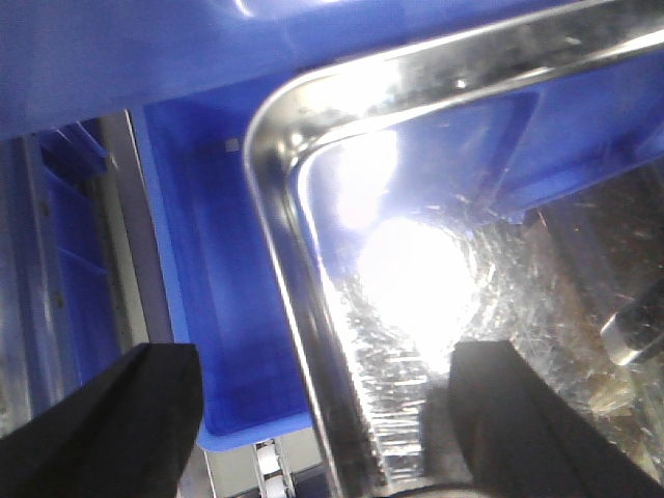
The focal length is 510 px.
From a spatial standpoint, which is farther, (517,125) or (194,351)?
(517,125)

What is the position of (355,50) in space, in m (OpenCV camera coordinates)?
(0.010, -0.052, 0.154)

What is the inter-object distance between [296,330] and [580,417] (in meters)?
0.077

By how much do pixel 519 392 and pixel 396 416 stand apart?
69 millimetres

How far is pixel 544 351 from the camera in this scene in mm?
168

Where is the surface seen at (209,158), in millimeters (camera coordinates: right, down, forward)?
(-166, -99, 769)

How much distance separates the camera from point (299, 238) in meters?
0.164

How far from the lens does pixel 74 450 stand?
0.251ft

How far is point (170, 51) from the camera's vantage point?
0.483 feet

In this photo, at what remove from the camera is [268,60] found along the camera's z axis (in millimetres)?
159

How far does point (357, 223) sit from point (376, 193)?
0.012 metres

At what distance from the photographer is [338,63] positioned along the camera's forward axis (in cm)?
15.3

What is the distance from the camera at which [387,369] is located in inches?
6.35

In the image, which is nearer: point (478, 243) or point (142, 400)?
point (142, 400)

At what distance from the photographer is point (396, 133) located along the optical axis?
0.173 metres

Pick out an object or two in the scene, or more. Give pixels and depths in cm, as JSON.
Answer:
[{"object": "silver tray", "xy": [415, 270], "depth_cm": 17.5}]

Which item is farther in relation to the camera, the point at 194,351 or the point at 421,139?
the point at 421,139

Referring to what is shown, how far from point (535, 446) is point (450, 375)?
33 mm
